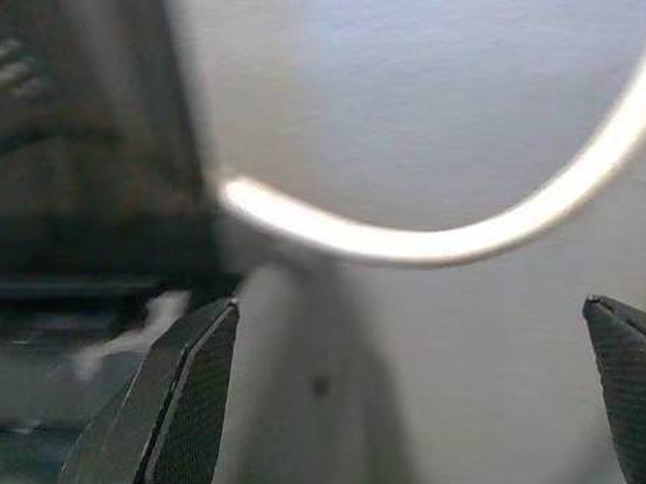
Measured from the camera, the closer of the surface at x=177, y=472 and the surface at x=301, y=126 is the surface at x=177, y=472.
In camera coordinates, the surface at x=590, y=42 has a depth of 321 mm.
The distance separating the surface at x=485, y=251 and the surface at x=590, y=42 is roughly 164 mm.
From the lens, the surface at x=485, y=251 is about 249 mm away.
